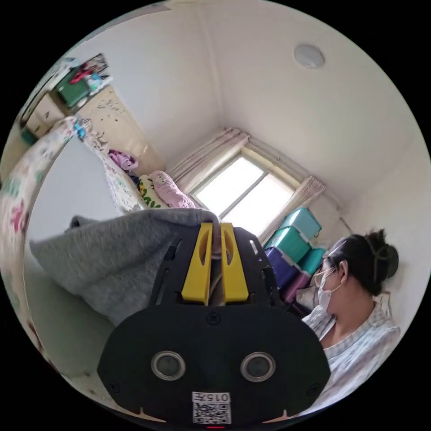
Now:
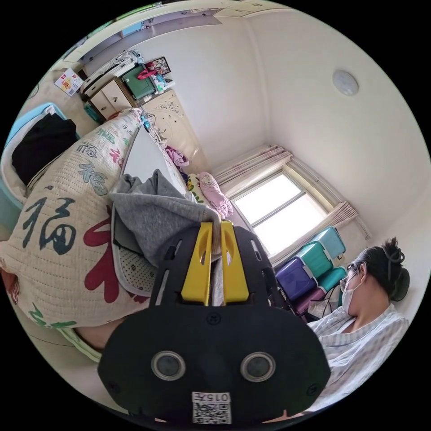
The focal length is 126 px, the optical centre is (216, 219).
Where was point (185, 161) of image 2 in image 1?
[134, 162]
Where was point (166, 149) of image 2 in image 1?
[109, 154]
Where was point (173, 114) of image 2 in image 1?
[113, 112]
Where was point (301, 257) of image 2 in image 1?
[277, 246]
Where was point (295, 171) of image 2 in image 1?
[254, 152]
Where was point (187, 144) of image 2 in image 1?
[135, 142]
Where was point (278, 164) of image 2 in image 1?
[236, 147]
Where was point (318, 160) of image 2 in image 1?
[279, 139]
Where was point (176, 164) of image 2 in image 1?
[124, 168]
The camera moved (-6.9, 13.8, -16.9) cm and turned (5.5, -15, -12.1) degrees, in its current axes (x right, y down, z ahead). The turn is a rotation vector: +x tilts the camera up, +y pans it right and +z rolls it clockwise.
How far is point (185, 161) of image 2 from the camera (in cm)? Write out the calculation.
In image 1: (134, 162)
Lens distortion: too large to triangulate
Estimated depth ≈ 215.6 cm
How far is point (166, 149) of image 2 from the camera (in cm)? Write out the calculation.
In image 1: (109, 154)
Lens distortion: too large to triangulate
Estimated depth ≈ 180.9 cm
